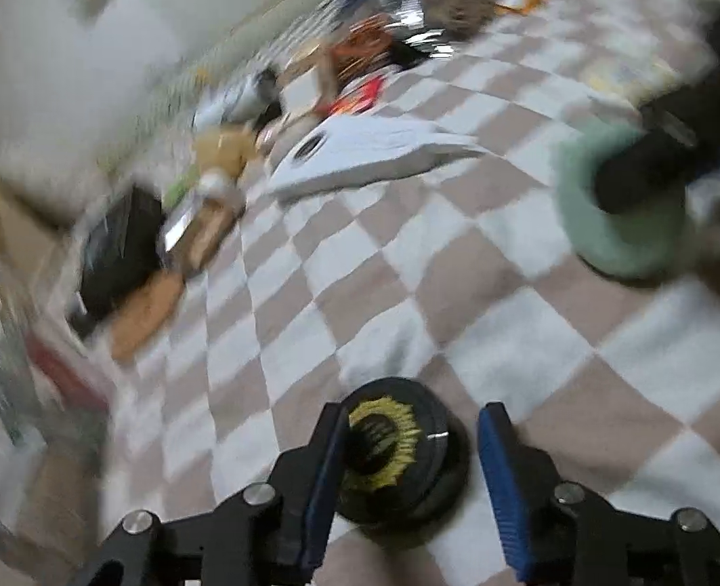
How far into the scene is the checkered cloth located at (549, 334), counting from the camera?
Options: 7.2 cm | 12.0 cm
12.0 cm
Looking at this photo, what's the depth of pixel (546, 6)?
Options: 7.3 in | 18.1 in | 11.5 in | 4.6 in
11.5 in
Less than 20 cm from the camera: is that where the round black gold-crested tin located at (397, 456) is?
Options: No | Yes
Yes
